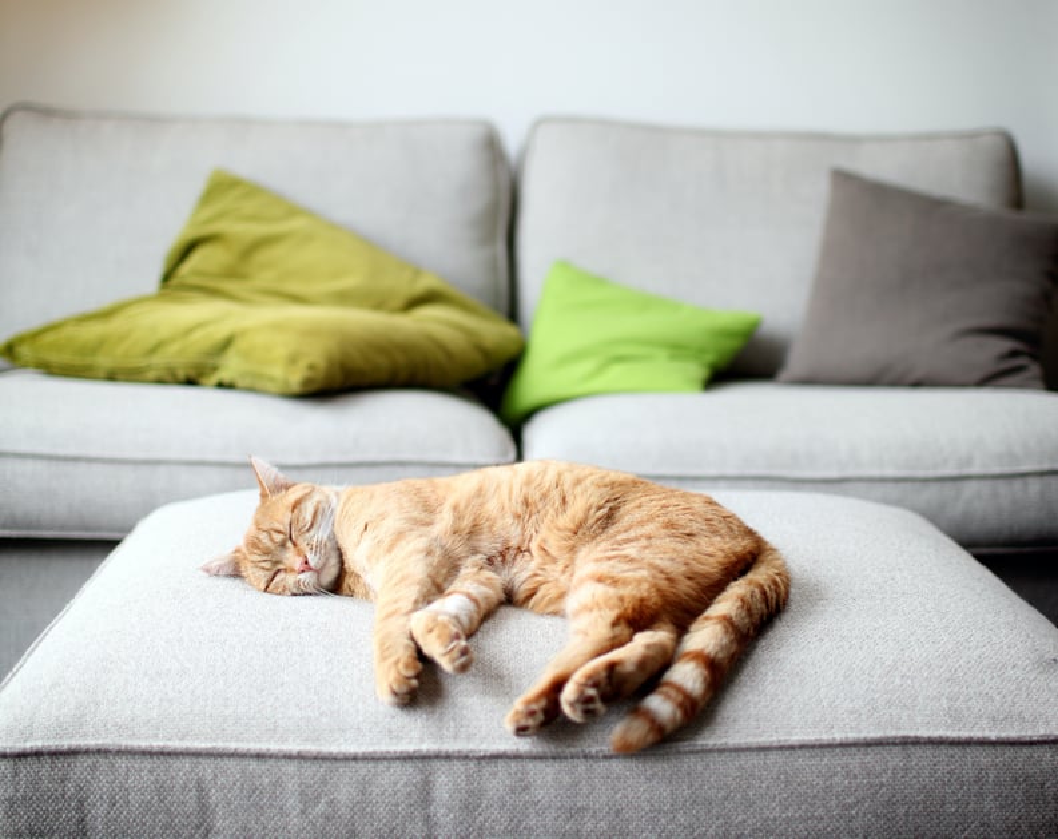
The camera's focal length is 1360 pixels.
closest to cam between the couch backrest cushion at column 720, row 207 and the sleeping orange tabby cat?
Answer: The sleeping orange tabby cat
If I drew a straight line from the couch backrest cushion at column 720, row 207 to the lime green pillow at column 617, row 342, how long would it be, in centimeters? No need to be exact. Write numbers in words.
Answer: Thirty-five centimetres
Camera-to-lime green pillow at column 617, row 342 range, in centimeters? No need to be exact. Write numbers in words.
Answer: Two hundred two centimetres
